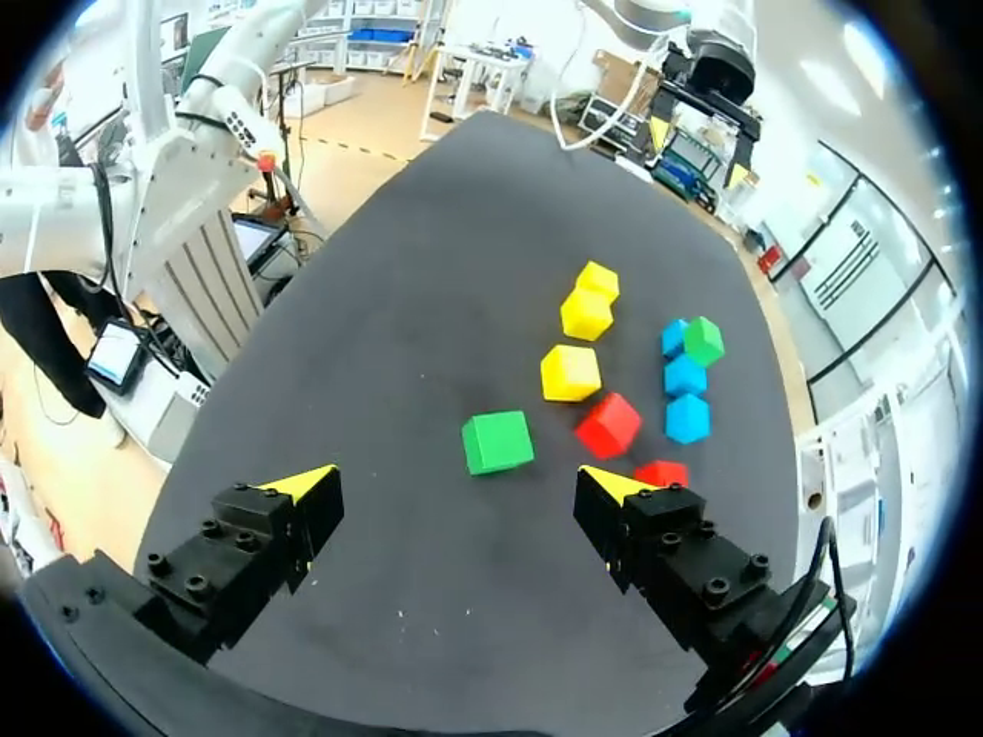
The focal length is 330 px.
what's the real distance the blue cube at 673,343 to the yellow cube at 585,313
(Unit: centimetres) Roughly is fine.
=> 12 cm.
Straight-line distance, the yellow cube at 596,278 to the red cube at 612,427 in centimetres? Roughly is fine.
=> 14 cm.
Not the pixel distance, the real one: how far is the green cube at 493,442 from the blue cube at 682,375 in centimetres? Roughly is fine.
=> 20 cm.
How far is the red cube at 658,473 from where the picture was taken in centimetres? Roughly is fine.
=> 19 cm.
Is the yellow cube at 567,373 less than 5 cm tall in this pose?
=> Yes.
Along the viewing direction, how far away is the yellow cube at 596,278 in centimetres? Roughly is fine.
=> 27 cm.
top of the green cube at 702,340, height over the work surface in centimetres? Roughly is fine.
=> 6 cm.
